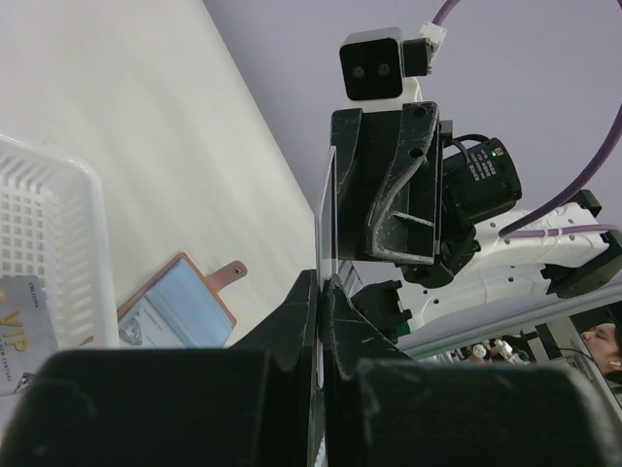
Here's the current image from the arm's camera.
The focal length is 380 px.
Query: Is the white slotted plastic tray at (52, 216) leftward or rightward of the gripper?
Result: Left
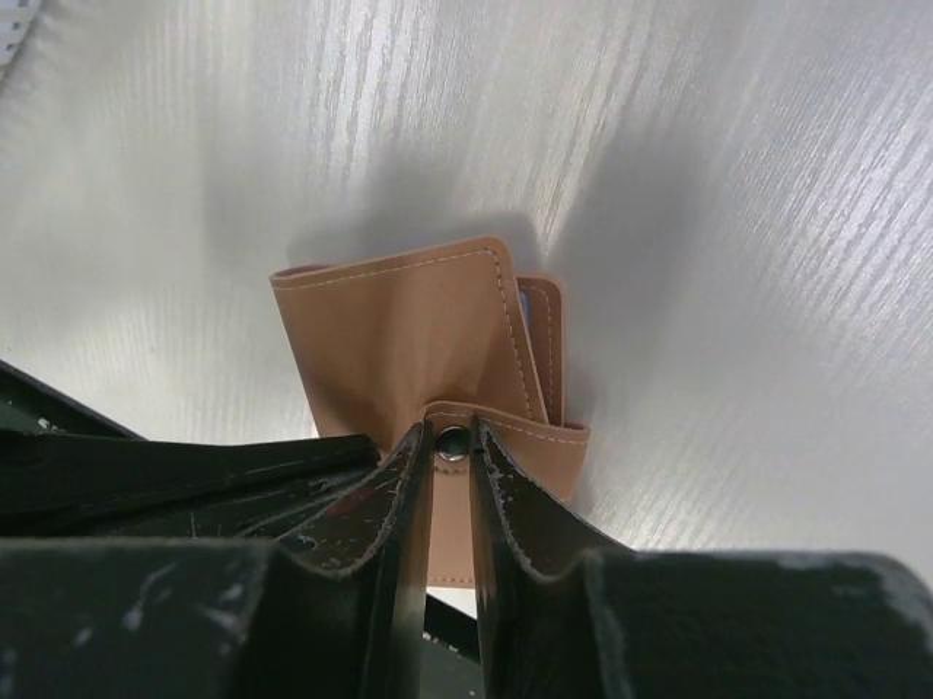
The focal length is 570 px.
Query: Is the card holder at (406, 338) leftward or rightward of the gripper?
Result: Left
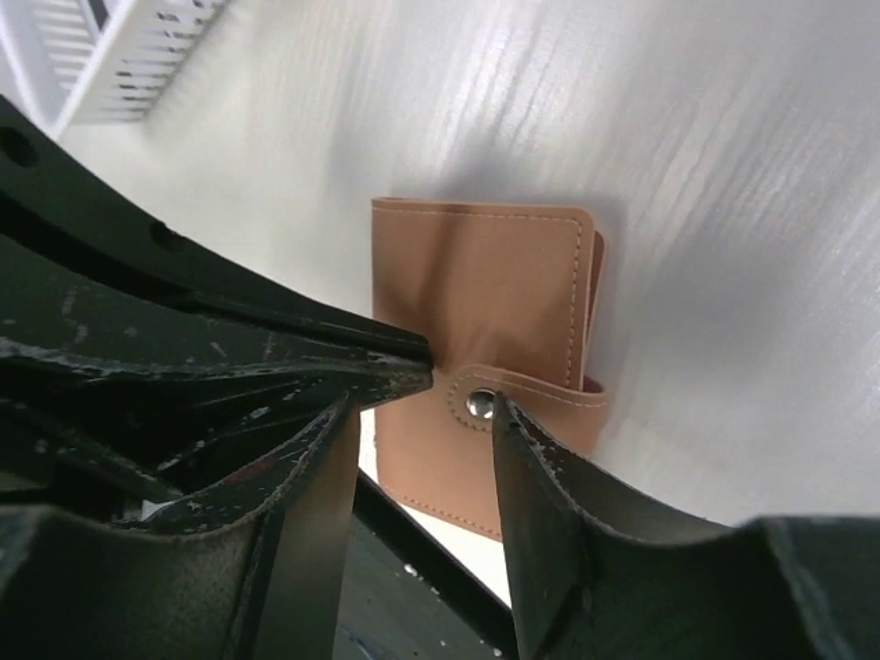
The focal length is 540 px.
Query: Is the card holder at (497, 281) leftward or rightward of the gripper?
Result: Right
